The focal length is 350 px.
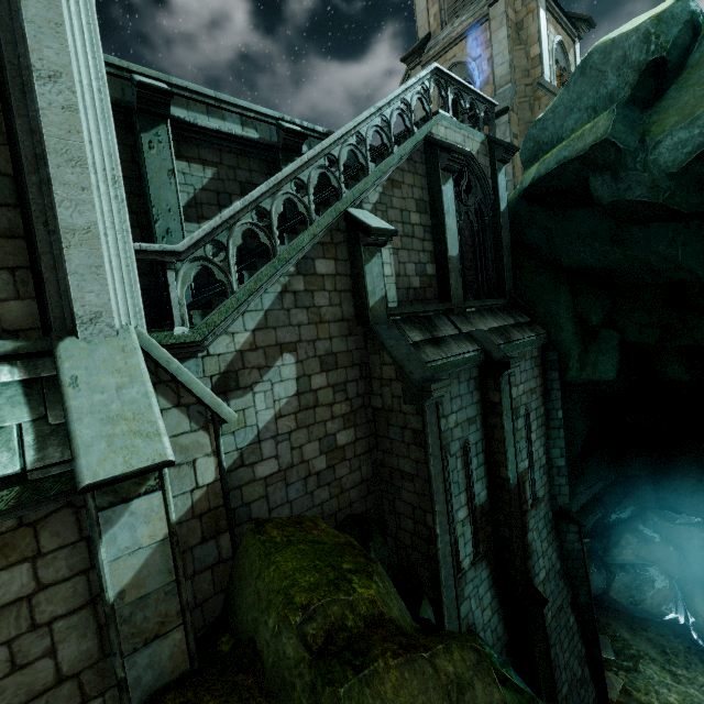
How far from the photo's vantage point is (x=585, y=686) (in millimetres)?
12016

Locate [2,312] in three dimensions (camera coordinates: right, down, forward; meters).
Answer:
(-3.74, -0.42, 3.77)

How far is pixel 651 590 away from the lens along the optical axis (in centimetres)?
1623

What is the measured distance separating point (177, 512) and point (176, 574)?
1.10 m

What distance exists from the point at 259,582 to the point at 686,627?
73.5ft

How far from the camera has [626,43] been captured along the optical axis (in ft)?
21.6

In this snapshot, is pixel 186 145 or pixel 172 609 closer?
pixel 172 609

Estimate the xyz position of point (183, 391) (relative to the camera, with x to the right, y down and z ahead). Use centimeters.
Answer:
(-233, 54, 487)

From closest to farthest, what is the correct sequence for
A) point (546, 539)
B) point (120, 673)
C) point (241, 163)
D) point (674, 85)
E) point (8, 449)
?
point (8, 449)
point (120, 673)
point (674, 85)
point (241, 163)
point (546, 539)

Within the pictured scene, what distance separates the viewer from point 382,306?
7.81m

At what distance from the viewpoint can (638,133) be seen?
688 cm

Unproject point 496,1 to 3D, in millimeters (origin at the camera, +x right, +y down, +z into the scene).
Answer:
(5830, -14121, 14188)

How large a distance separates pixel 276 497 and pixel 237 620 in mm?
2266

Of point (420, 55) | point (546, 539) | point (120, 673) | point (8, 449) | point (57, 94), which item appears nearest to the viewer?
point (8, 449)

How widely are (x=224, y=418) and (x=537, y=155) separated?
34.0 feet

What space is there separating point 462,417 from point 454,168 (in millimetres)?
6566

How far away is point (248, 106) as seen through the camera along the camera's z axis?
28.1ft

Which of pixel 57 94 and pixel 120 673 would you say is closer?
pixel 120 673

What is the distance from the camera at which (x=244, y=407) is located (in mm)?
6164

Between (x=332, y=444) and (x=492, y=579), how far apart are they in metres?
6.27

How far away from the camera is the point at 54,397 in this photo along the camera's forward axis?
3.64 m

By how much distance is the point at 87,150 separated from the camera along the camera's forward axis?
3.98 metres

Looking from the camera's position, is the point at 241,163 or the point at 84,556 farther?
the point at 241,163
